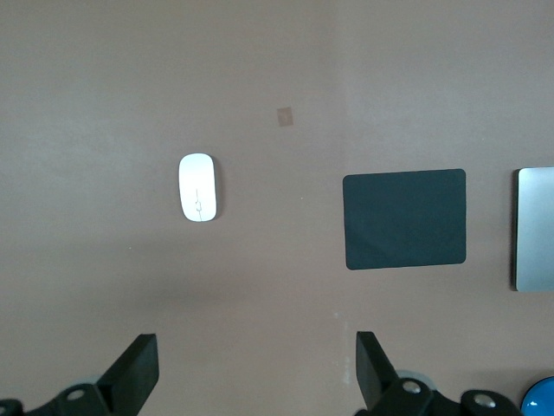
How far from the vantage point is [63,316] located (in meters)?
0.593

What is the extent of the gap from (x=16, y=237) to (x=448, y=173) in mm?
748

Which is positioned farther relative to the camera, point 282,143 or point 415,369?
point 415,369

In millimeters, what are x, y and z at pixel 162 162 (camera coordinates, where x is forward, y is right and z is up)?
(560, -196, 82)

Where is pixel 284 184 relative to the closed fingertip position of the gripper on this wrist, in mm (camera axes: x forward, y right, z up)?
(397, 18, 108)

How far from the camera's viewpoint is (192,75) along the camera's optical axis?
541mm

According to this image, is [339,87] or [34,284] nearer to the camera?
[339,87]

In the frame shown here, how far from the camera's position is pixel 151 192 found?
56.6cm

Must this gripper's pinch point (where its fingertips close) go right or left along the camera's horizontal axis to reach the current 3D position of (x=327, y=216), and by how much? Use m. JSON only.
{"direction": "right", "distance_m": 0.091}

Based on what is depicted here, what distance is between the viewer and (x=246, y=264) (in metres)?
0.578

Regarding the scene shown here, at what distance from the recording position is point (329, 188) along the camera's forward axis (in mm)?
561

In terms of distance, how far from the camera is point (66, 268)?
58.2 centimetres

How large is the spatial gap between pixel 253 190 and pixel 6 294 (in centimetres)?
47.6

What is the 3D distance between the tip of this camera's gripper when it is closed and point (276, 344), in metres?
0.462

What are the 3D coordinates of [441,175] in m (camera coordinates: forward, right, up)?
(0.557, 0.271, 0.060)

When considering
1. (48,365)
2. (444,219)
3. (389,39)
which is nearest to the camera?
(389,39)

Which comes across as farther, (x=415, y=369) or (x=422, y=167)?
(x=415, y=369)

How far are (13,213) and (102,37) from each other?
13.13 inches

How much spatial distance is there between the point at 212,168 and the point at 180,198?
75mm

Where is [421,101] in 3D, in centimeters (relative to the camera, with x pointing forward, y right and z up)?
(54.3, 23.0, 17.9)

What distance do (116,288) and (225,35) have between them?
1.523 ft

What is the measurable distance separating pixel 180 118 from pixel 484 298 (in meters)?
0.604

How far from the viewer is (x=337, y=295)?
58.2 cm

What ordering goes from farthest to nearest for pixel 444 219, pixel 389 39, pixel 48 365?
pixel 48 365 > pixel 444 219 > pixel 389 39

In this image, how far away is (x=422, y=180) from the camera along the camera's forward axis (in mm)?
559

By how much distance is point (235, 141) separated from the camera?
0.554m

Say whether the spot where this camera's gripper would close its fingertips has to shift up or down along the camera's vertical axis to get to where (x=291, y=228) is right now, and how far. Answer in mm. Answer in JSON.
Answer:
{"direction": "up", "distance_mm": 34}
